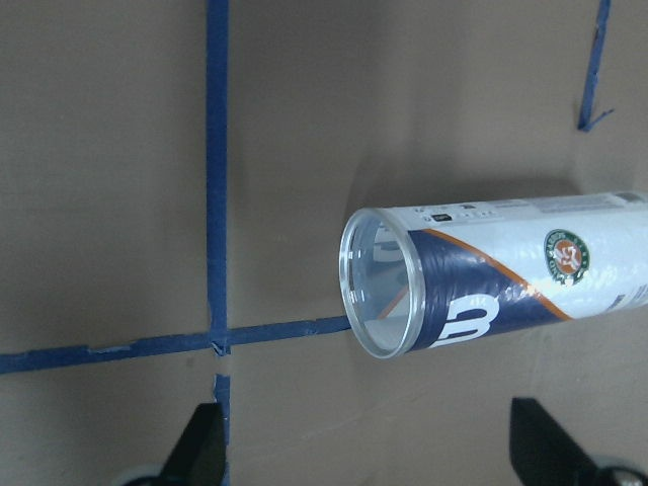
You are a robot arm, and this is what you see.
(1) How far apart, point to point, are the spot at (416, 338) and the spot at (164, 257) (inches)?
Solution: 5.1 inches
(2) what depth is the spot at (164, 257) at
I need it in inches.
Solution: 9.2 inches
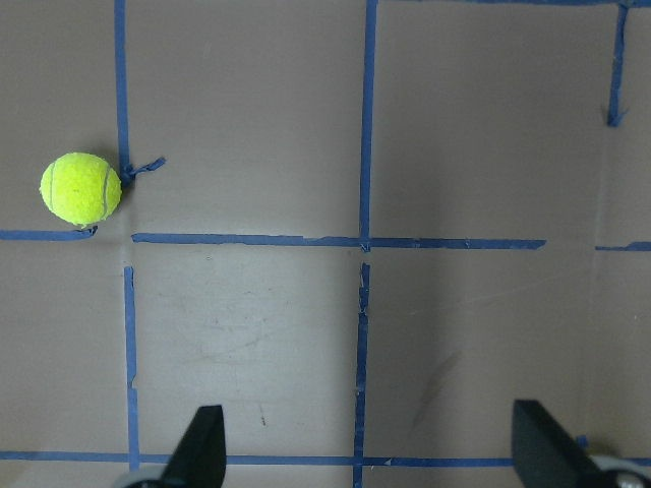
(3) How far apart, point to point, are the spot at (271, 51) and the spot at (160, 43) (inches)?
Solution: 4.2 inches
(4) what depth is the spot at (626, 309) at
I need it in inches.
Solution: 19.5 inches
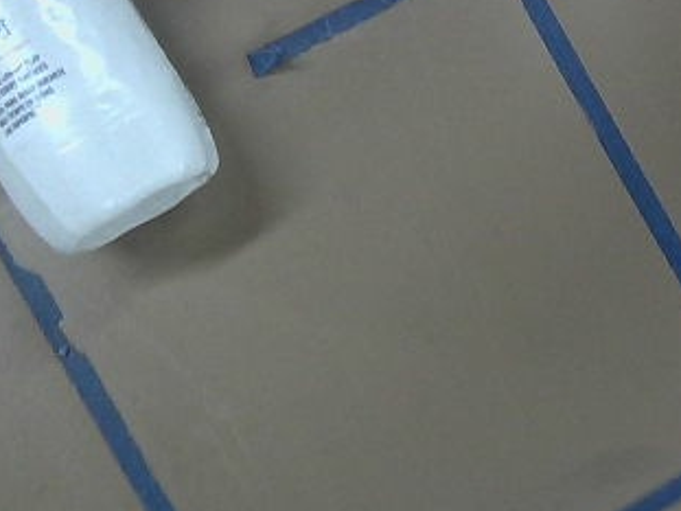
(5) How far apart, point to point, are the spot at (292, 369) and the spot at (209, 393) (inches)?
Solution: 1.4 inches
(6) what depth is the spot at (93, 330) at
I need it in inches.
Solution: 16.4 inches
